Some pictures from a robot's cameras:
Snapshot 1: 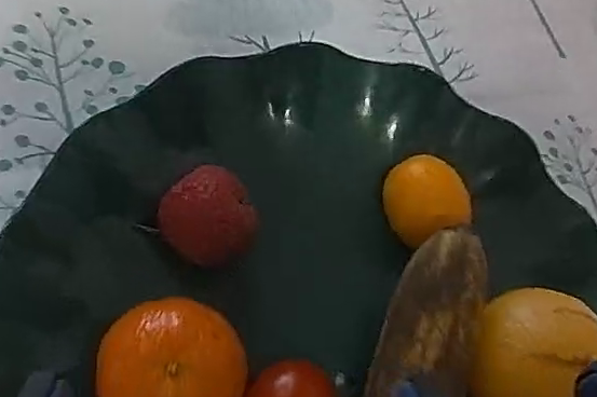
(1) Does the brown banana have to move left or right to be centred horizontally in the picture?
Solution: left
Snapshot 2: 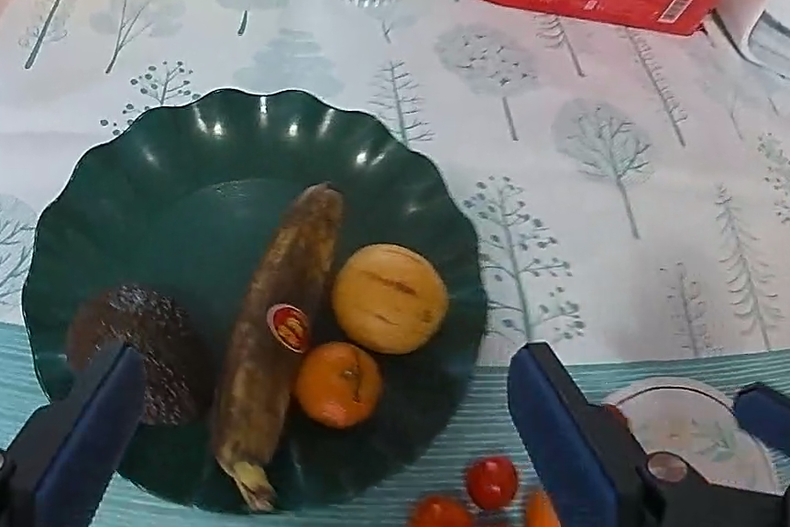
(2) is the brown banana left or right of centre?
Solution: left
